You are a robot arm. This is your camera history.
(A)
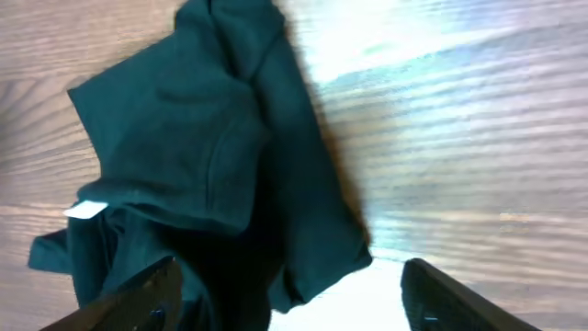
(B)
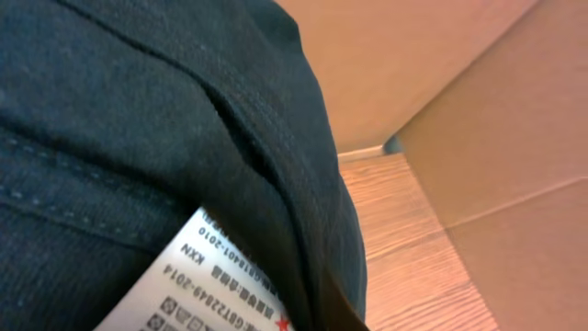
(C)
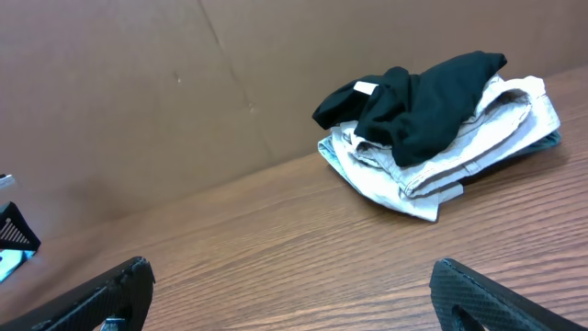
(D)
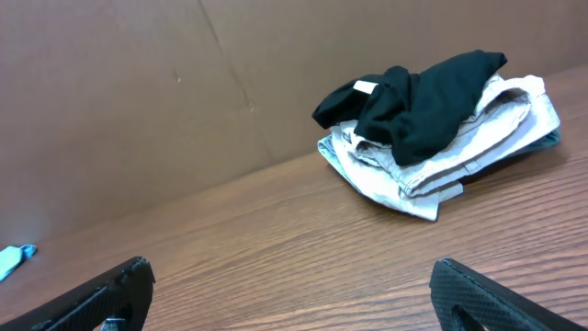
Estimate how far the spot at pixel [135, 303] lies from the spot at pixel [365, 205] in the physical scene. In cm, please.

36.5

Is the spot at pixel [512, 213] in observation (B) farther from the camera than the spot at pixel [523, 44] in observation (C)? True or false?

False.

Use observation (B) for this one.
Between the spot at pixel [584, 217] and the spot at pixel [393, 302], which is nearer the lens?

spot at pixel [584, 217]

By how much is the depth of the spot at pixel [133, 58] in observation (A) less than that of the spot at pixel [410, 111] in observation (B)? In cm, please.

29.1

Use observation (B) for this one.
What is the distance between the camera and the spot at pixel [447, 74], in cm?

42.5

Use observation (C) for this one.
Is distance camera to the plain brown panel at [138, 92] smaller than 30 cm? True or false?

False.

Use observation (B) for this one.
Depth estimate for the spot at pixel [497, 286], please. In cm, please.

45.6

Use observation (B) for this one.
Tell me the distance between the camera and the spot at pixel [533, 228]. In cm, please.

39.9

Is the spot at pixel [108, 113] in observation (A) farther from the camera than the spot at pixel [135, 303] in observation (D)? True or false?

True.

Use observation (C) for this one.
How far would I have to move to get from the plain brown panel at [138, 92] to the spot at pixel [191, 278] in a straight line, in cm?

37.1

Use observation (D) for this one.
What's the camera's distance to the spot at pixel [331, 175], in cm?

52.2

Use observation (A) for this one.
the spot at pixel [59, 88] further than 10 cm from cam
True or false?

True.

